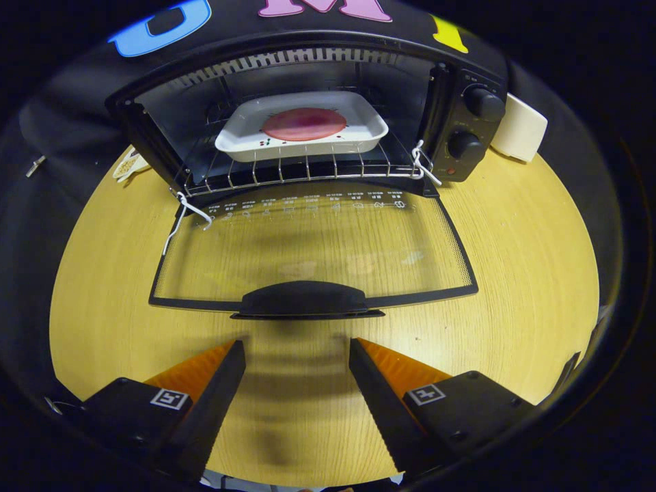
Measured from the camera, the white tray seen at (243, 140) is 18.2 cm away.
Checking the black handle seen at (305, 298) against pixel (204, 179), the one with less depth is the black handle seen at (305, 298).
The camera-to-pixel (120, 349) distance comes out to 15.5 cm.
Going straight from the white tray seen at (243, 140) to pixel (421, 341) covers 27.1 cm.
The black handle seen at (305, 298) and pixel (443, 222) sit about 17.8 cm from each other.
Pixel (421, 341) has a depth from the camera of 17.4 cm.
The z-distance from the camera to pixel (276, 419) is 13.7 cm.
